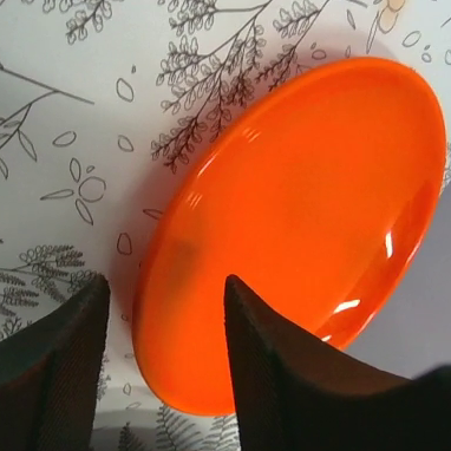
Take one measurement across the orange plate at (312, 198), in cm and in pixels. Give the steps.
Physical span ≈ 14.4 cm
Edges: (160, 399), (415, 73)
Apparent span = √((415 - 160)² + (399 - 73)²) = 414 px
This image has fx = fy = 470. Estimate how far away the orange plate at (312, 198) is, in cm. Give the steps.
Depth = focal length × physical span / apparent span = 470 × 14.4 / 414 = 16.3 cm
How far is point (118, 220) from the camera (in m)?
0.143
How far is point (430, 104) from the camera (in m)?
0.167
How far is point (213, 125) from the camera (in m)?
0.145
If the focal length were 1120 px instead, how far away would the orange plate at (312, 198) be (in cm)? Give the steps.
Depth = focal length × physical span / apparent span = 1120 × 14.4 / 414 = 39.0 cm
